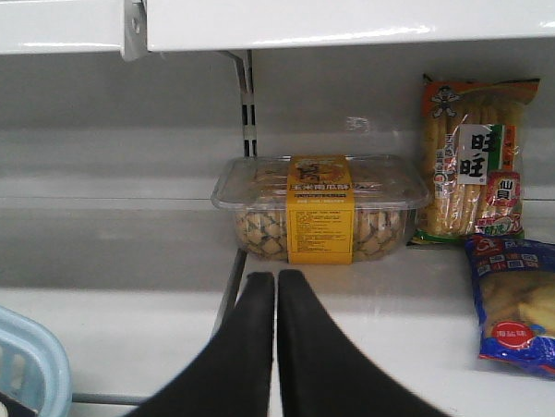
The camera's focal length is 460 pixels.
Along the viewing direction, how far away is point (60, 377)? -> 294 millimeters
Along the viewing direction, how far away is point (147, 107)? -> 632 millimeters
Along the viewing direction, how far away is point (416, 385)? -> 372 millimeters
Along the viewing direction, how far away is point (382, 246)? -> 527 millimeters
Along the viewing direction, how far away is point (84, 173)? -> 688 millimeters
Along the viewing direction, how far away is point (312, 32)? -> 206 millimeters
